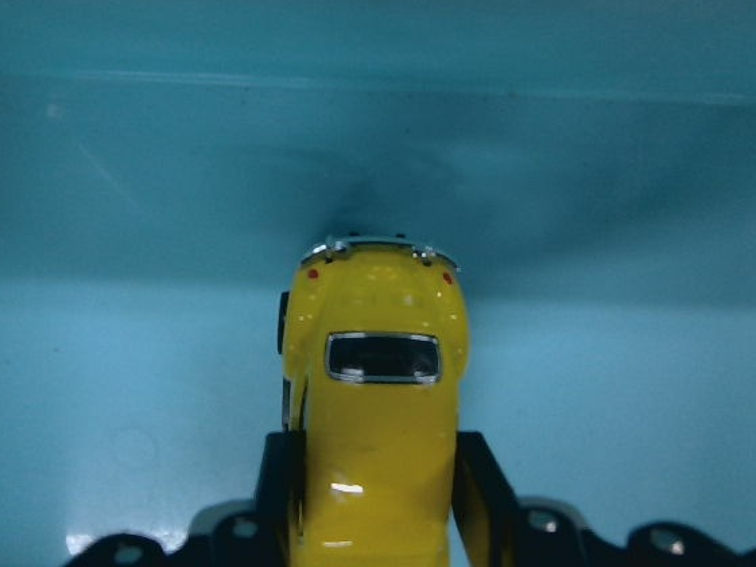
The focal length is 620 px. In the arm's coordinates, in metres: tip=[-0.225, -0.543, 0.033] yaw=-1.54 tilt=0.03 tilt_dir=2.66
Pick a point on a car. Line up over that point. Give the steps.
Car: pixel (373, 317)
Going straight down, the gripper lands at: (375, 473)
Error right in the picture ≈ -0.001 m
Error up in the picture ≈ 0.043 m
Picture right, in the arm's axes = (cos(yaw), sin(yaw)) = (cos(-1.54), sin(-1.54)) = (0.031, -1.000)
Picture up, in the arm's axes = (-sin(yaw), cos(yaw)) = (1.000, 0.031)
Move = error right * picture right + error up * picture up = -0.001 * (0.031, -1.000) + 0.043 * (1.000, 0.031) = (0.043, 0.002) m
Goal = tip + move = (-0.225, -0.543) + (0.043, 0.002) = (-0.182, -0.541) m
Length of the move = sqrt(0.043^2 + 0.002^2) = 0.043 m
Lined up already (within 0.02 m)? 0.043 >= 0.02, so no
